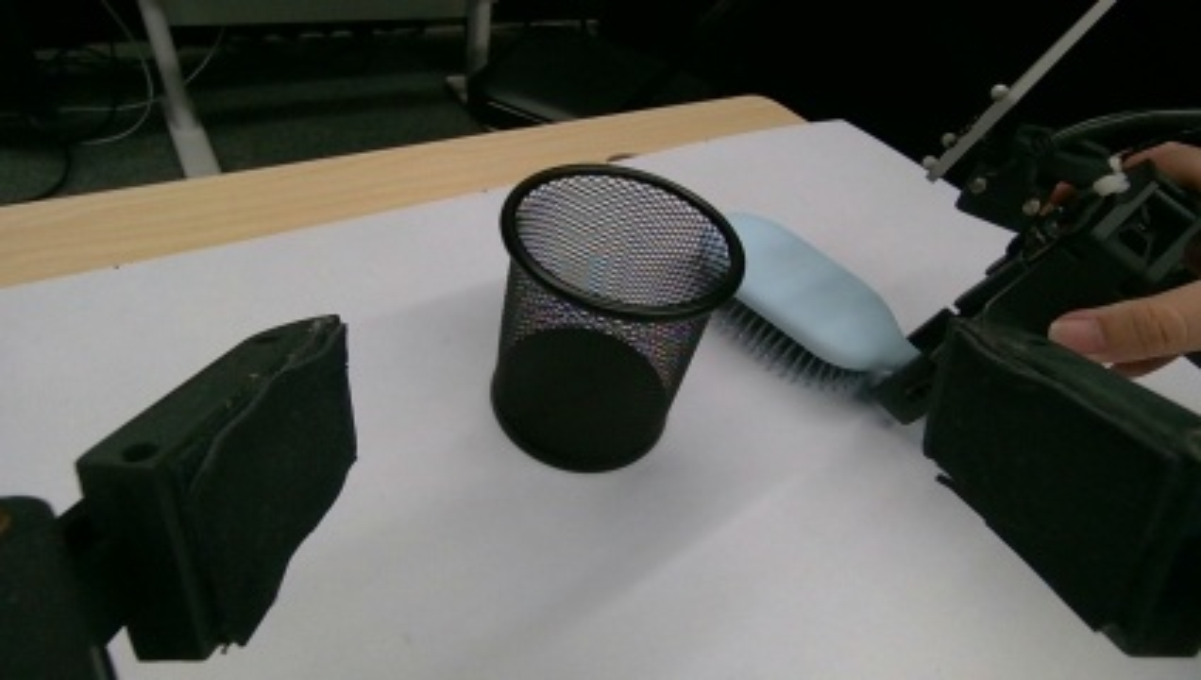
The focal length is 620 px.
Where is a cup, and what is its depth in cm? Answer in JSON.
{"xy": [627, 264], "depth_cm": 28.0}
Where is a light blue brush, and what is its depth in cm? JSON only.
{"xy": [811, 318], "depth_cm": 30.6}
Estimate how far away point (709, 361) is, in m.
0.327
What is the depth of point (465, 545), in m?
0.230
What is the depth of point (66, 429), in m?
0.230
